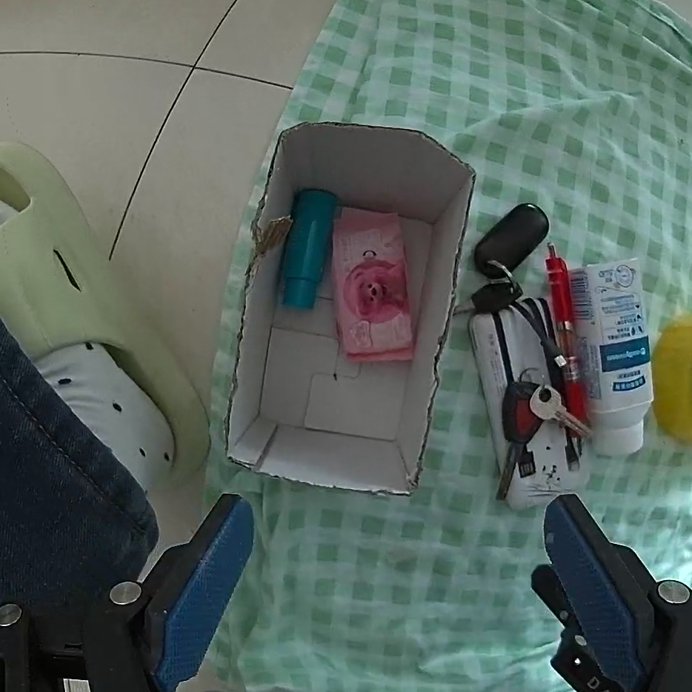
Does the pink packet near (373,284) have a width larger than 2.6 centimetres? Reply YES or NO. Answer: YES
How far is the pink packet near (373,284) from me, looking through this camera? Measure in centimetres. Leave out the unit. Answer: 27.6
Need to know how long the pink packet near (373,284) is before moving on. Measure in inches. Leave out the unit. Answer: 3.8
